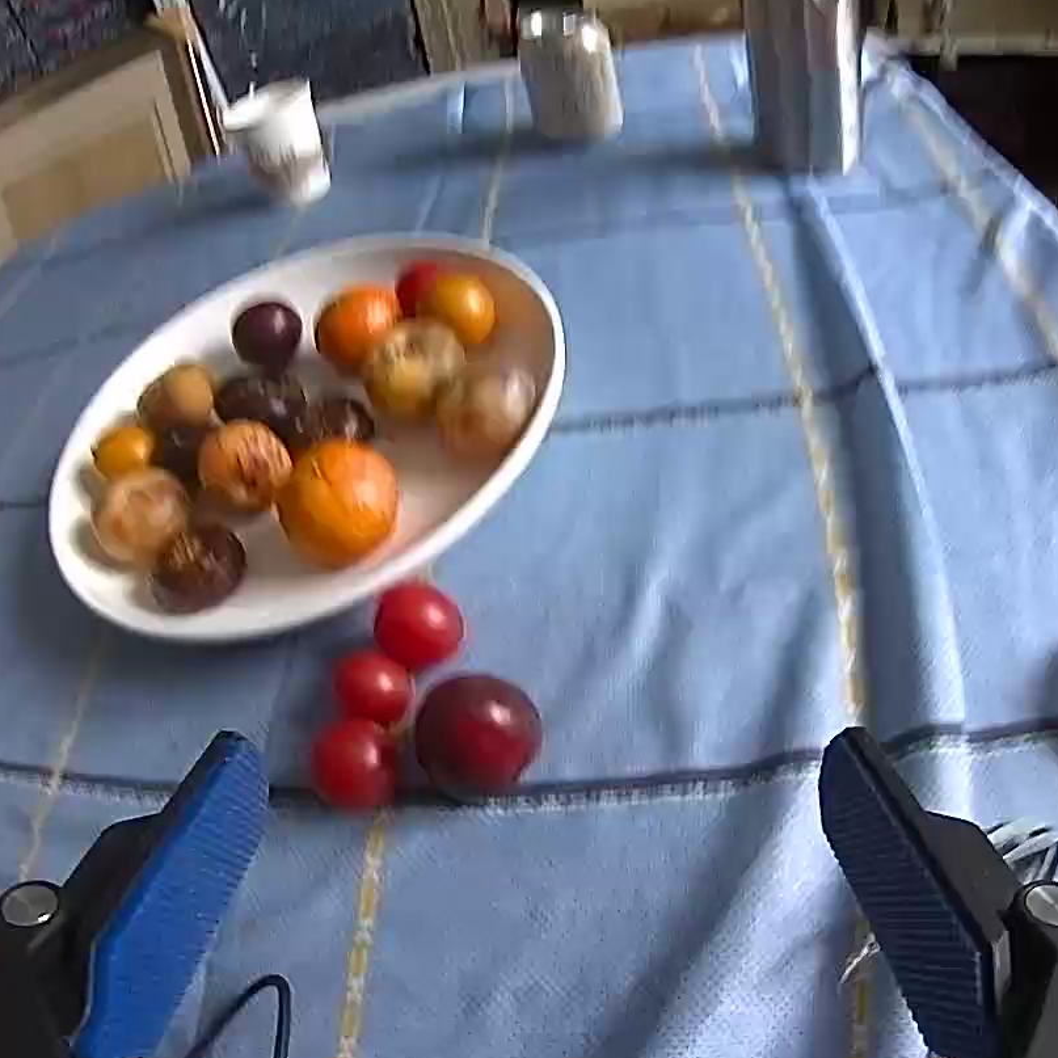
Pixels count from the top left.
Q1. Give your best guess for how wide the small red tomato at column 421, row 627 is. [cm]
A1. Roughly 3.0 centimetres.

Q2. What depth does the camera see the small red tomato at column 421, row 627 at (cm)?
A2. About 26.9 centimetres.

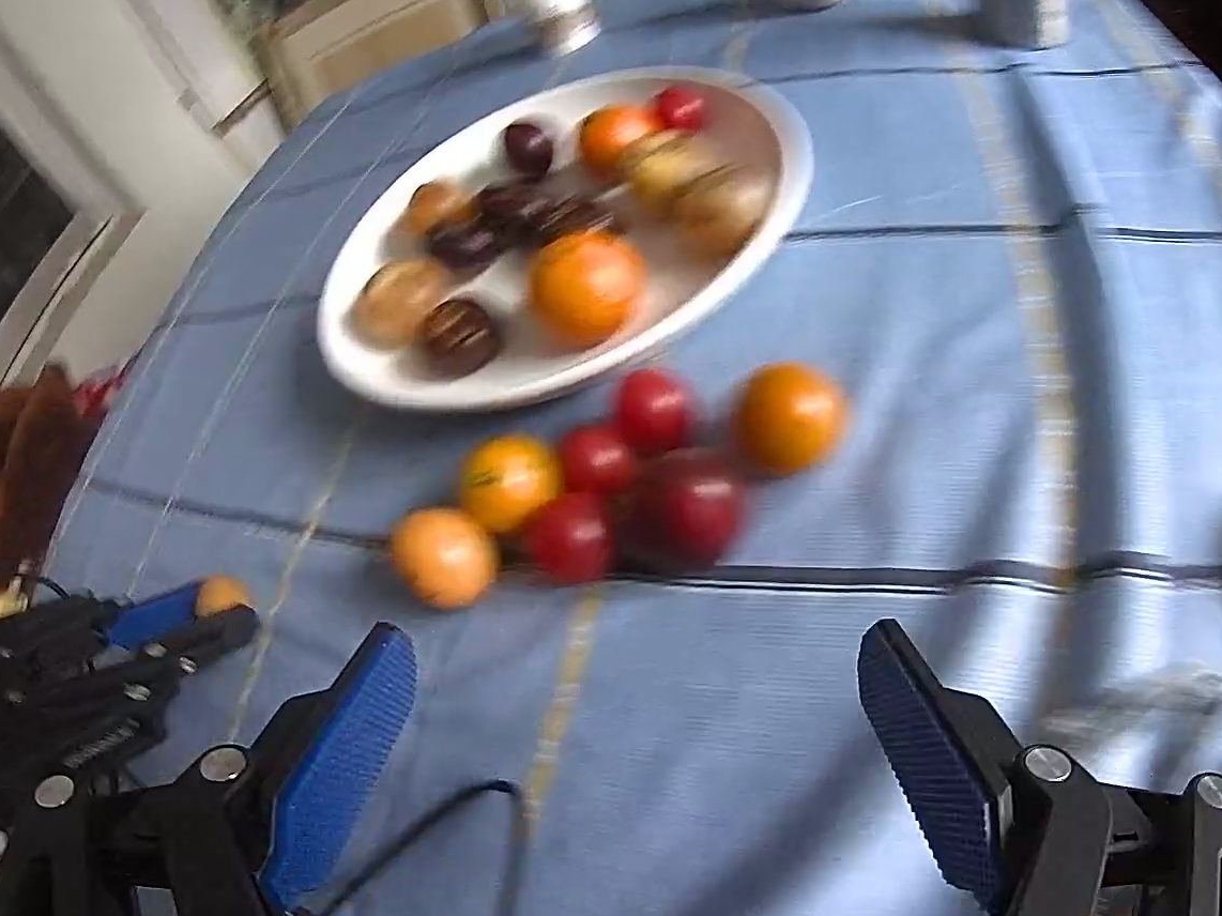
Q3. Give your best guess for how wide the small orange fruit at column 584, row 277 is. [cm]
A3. Roughly 4.7 centimetres.

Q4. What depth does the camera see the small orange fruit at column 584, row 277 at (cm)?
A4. About 24.5 centimetres.

